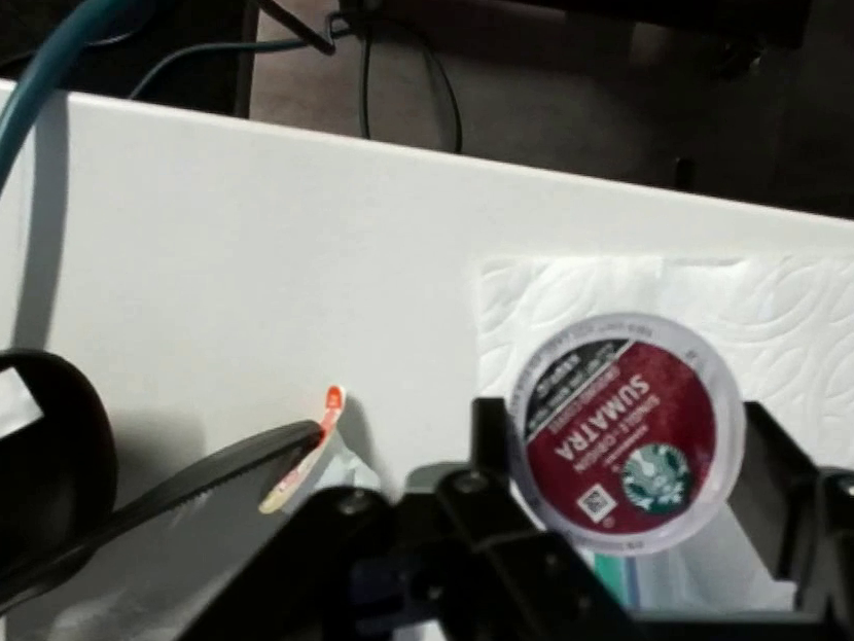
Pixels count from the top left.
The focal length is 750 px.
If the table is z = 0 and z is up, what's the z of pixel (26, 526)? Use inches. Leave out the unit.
0.9
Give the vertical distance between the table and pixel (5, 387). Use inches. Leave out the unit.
2.1
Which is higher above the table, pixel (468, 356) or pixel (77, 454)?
pixel (77, 454)
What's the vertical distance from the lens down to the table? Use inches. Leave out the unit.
9.9
